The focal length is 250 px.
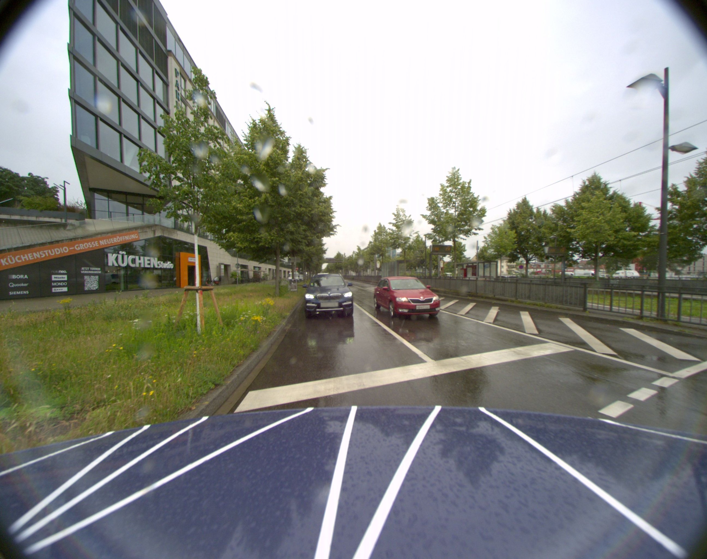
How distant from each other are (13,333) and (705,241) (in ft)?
133

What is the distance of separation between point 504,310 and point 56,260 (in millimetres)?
25470

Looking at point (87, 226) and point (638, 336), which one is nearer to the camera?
point (638, 336)

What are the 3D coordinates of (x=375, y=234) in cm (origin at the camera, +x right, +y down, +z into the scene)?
(337, -790, 4124)

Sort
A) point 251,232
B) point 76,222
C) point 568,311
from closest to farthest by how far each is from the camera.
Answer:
1. point 568,311
2. point 251,232
3. point 76,222

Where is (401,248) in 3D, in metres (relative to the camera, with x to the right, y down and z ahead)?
(4.69, -3.46, 25.21)

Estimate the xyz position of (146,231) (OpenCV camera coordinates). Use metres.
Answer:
(-19.05, -4.60, 22.69)

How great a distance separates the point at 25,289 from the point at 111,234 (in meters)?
6.68

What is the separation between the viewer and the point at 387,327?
8.85 meters

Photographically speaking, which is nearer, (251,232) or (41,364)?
(41,364)

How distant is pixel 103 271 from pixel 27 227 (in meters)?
5.09

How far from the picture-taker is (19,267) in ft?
44.7

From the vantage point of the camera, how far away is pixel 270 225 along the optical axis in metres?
13.9

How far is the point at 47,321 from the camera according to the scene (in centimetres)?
681

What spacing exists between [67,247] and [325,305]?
63.1 feet

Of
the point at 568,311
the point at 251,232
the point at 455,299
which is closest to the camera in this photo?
the point at 568,311

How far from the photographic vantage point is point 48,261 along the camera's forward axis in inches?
591

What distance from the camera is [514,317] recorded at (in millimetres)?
8900

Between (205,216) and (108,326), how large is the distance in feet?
14.4

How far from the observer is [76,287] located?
54.5 feet

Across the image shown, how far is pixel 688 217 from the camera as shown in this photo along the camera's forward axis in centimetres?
2089

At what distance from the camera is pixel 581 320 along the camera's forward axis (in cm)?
756

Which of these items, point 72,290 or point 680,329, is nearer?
point 680,329
